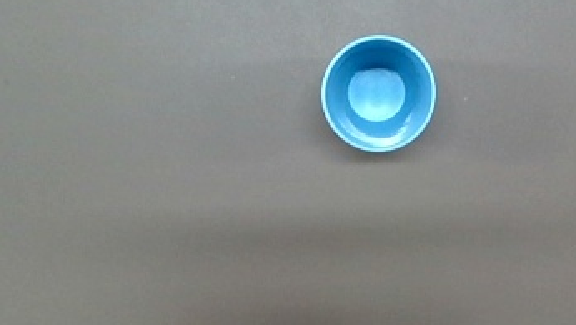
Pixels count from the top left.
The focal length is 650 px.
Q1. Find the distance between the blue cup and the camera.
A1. 0.535 meters.

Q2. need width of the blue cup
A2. 0.089 meters.

